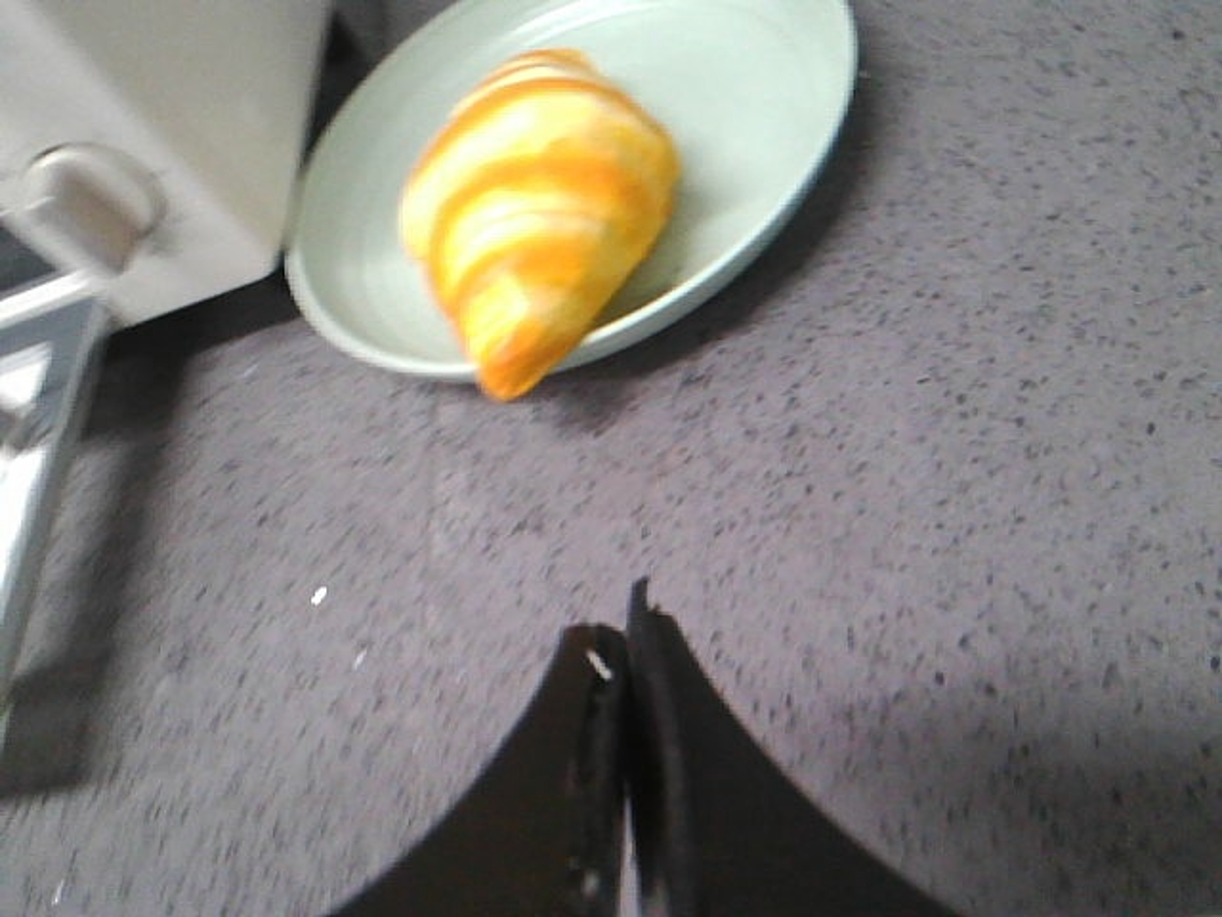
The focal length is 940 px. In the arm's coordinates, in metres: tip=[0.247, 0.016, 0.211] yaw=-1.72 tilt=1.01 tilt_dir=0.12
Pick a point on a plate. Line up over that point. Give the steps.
Plate: at (745, 77)
Spot straight below the gripper: (822, 847)
Error right in the picture ≈ 0.009 m, after correcting for the viewing angle (in raw pixels, the point is left of the landing spot)
Error up in the picture ≈ 0.238 m
Picture right, in the arm's axes = (cos(yaw), sin(yaw)) = (cos(-1.72), sin(-1.72)) = (-0.149, -0.989)
Picture up, in the arm's axes = (-sin(yaw), cos(yaw)) = (0.989, -0.149)
Move = error right × picture right + error up × picture up = 0.009 × (-0.149, -0.989) + 0.238 × (0.989, -0.149) = (0.234, -0.044) m
Target = tip + move = (0.247, 0.016) + (0.234, -0.044) = (0.481, -0.028) m
Length of the move = √(0.234² + (-0.044)²) = 0.238 m
Already lined up (within 0.02 m)? 0.238 ≥ 0.02, so no
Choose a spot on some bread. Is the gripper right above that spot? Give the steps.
Bread: at (541, 191)
Spot straight below the gripper: (822, 847)
Error right in the picture ≈ -0.039 m
Error up in the picture ≈ 0.152 m
Picture right, in the arm's axes = (cos(yaw), sin(yaw)) = (cos(-1.72), sin(-1.72)) = (-0.149, -0.989)
Picture up, in the arm's axes = (-sin(yaw), cos(yaw)) = (0.989, -0.149)
Move = error right × picture right + error up × picture up = -0.039 × (-0.149, -0.989) + 0.152 × (0.989, -0.149) = (0.156, 0.016) m
Target = tip + move = (0.247, 0.016) + (0.156, 0.016) = (0.403, 0.032) m
Length of the move = √(0.156² + 0.016²) = 0.157 m
Lined up (within 0.02 m)? 0.157 ≥ 0.02, so no
